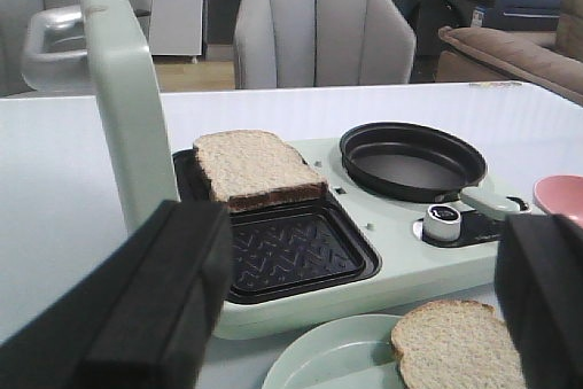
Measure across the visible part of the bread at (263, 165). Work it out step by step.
Physical size: about 9.8 cm
Edges: (204, 176), (301, 159)
Size in the image = sqrt((301 - 204)^2 + (176 - 159)^2) = 98 px
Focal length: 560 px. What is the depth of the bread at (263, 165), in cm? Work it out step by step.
Depth = focal length * physical size / size in the image = 560 * 9.8 / 98 = 56.0 cm
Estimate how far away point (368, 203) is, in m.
0.55
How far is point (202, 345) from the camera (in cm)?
9.0
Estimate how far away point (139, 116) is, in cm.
30.7
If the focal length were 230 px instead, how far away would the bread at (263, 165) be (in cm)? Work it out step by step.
Depth = focal length * physical size / size in the image = 230 * 9.8 / 98 = 23.0 cm
